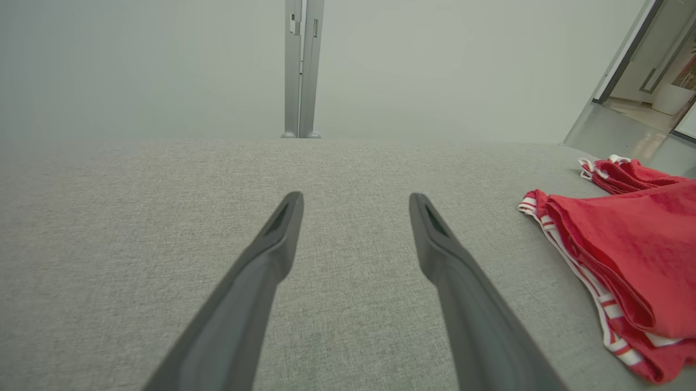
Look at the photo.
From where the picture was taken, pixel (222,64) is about 0.558 m away.
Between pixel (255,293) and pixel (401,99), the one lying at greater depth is pixel (401,99).
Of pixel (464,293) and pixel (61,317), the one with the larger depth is pixel (61,317).
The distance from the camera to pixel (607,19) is 0.725 m.
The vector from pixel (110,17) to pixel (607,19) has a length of 1.241 m.
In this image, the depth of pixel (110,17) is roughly 0.463 m.
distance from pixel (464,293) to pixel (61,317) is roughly 0.214 m
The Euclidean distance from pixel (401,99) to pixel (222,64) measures 0.440 m.
